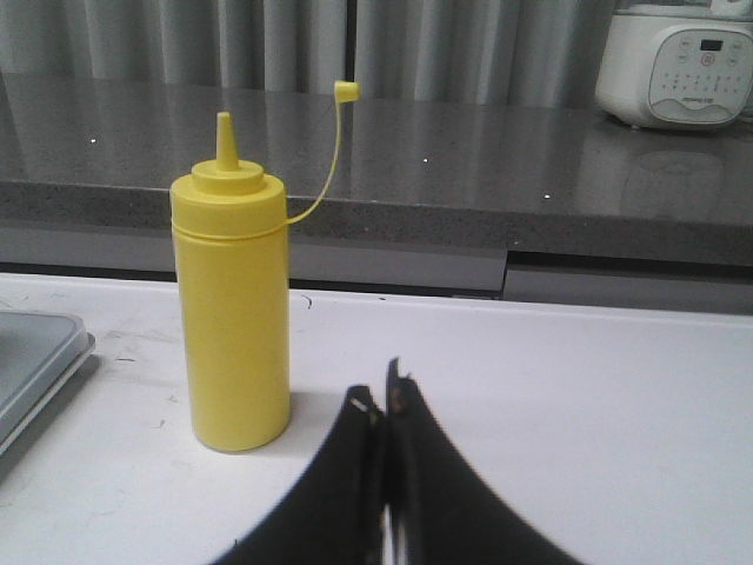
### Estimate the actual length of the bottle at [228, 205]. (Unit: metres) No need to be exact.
Around 0.20 metres, longest side.

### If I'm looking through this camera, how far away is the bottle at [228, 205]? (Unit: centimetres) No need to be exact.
Somewhere near 29 centimetres.

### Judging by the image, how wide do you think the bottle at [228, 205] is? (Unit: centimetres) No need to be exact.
Close to 6 centimetres.

